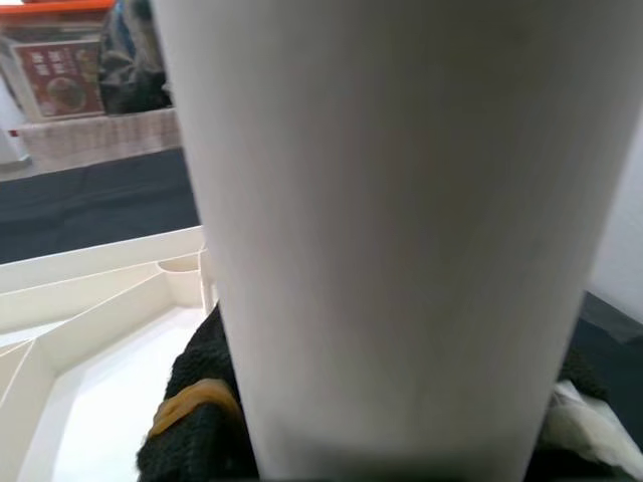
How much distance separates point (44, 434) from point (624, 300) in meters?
0.36

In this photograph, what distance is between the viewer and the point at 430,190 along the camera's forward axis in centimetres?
4.4

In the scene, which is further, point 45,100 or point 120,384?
point 45,100

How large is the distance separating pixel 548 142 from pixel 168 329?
0.29 meters

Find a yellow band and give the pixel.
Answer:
(199, 398)

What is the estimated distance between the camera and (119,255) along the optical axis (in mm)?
331

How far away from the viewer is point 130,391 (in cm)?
24.2

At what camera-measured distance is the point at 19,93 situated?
96.4 centimetres

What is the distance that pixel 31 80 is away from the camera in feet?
3.14

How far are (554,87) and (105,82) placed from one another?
113.8cm

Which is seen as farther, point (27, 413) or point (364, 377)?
point (27, 413)

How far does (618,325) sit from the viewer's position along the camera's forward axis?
0.851ft

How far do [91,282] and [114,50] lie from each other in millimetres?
881

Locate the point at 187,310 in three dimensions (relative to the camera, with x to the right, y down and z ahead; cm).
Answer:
(-9.9, 5.4, 30.1)

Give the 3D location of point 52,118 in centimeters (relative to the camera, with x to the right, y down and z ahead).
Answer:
(-66.3, -29.2, 100.1)

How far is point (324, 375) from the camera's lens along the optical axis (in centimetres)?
5.7

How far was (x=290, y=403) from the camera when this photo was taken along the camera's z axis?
6.1 centimetres

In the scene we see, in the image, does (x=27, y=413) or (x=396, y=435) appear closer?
(x=396, y=435)
